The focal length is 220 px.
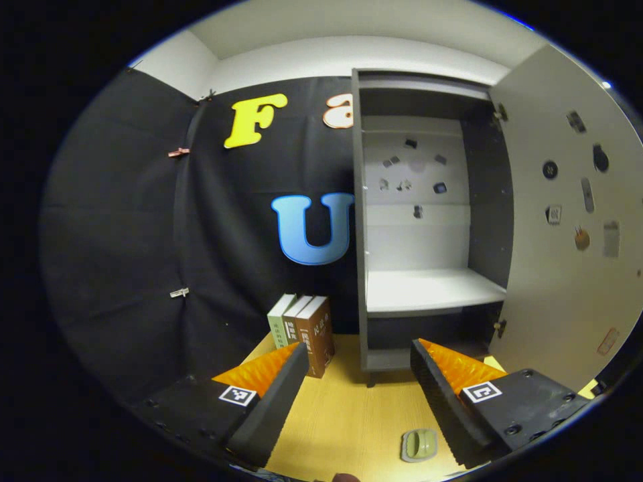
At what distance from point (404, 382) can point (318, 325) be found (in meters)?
0.335

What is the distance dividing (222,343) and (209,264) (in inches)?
18.23

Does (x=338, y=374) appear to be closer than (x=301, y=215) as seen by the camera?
Yes

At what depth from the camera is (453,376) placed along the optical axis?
7.6 cm

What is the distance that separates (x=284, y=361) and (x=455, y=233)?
0.715 meters

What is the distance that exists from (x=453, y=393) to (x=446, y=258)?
0.694 metres

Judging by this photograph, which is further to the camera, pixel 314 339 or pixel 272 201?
pixel 272 201

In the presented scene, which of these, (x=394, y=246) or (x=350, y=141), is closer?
(x=394, y=246)

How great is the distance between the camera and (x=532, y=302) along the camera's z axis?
0.248m

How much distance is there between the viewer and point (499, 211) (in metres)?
0.416

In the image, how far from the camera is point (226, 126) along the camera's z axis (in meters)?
0.811

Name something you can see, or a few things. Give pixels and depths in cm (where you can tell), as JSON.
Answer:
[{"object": "wooden table", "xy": [343, 422]}, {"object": "grey cabinet", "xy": [427, 294], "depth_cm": 44.8}]

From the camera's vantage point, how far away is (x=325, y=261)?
2.802 ft

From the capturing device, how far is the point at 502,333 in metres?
0.329

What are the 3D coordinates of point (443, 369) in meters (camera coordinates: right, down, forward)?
(0.065, 0.084, 0.085)

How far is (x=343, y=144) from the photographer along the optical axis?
809mm

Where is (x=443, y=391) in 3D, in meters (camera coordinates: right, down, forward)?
(0.054, 0.083, 0.065)

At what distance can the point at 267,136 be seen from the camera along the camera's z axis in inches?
32.44
